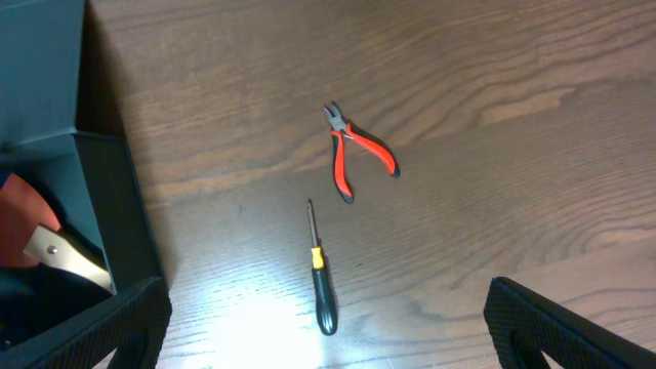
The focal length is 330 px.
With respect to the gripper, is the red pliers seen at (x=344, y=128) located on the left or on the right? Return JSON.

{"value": "right"}

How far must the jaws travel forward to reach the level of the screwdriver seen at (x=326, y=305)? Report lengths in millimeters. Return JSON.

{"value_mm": 208}

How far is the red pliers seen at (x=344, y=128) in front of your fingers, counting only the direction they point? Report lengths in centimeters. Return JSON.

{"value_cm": 29}

